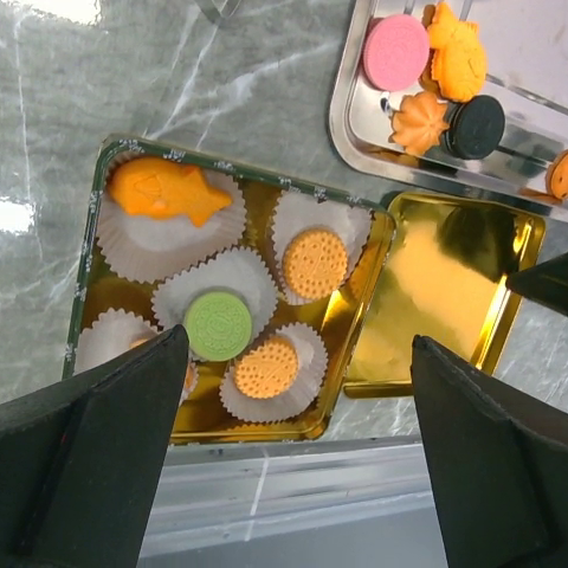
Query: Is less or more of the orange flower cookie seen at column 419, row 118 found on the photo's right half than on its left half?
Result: more
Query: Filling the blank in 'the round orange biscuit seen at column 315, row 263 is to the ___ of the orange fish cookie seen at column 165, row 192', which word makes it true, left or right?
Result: right
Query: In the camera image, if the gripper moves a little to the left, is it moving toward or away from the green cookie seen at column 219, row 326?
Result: toward
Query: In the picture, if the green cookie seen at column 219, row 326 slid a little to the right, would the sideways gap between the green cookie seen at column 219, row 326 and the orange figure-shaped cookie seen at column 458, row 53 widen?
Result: no
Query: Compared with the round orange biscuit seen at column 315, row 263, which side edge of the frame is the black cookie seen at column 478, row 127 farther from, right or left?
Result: left
